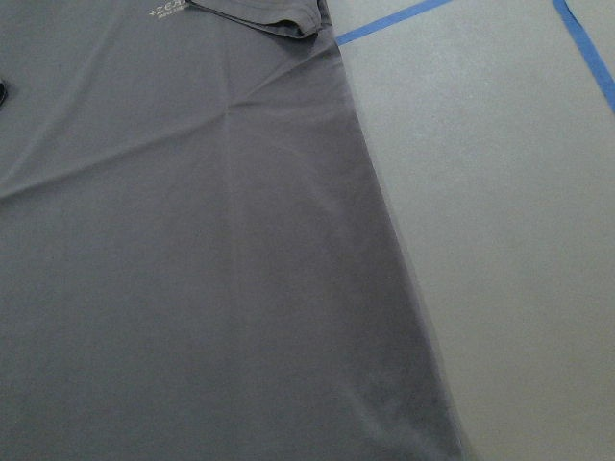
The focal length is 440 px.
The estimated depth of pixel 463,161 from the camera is 12.6 inches.
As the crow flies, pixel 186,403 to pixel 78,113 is 12.3 inches.
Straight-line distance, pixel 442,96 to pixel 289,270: 7.0 inches.
